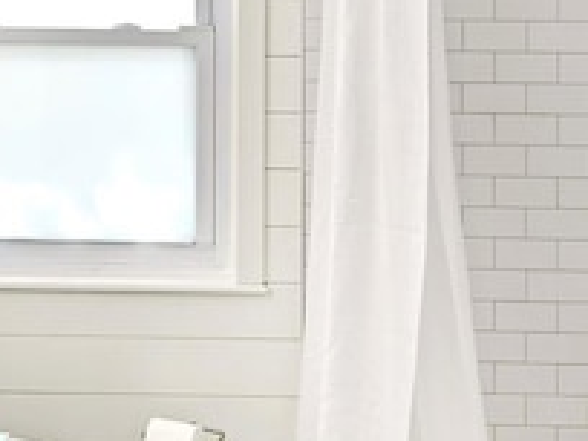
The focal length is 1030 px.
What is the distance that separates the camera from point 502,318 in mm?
2828

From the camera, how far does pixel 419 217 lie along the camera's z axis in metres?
2.12

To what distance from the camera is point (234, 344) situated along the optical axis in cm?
268

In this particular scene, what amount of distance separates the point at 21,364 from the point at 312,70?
1.06 m

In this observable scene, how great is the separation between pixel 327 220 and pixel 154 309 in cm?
62

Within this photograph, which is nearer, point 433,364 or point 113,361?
point 433,364

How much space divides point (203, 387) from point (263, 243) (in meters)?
0.40

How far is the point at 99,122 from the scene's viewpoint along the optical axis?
2702 millimetres

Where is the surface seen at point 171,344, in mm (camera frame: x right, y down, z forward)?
(-318, 318, 2654)

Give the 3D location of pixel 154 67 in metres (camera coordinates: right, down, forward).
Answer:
(-0.37, -0.41, 2.72)

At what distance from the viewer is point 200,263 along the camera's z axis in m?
2.76

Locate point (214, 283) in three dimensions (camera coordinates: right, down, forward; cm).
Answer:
(-21, 16, 268)

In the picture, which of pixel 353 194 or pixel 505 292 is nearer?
pixel 353 194

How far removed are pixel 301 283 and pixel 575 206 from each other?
73cm

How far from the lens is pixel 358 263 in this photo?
2.20 meters

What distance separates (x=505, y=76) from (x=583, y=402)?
863mm

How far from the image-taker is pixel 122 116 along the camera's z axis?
271cm

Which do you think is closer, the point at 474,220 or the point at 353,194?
the point at 353,194

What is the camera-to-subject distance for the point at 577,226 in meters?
2.83

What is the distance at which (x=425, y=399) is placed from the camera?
7.26ft

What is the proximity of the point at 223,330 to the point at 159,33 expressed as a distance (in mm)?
795
